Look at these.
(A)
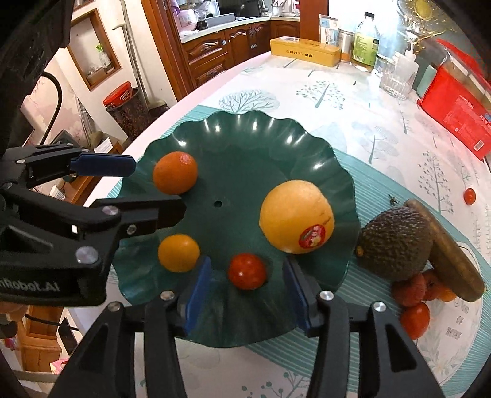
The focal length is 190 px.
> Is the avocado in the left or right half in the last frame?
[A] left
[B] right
[B] right
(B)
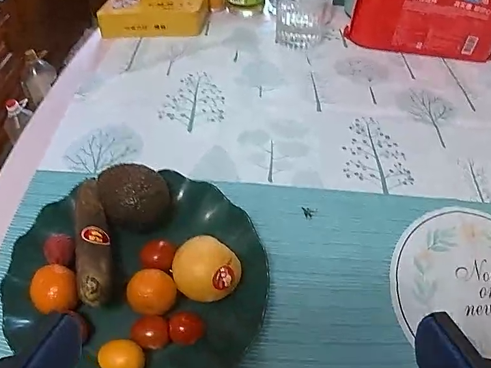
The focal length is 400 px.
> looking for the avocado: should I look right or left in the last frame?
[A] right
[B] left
[B] left
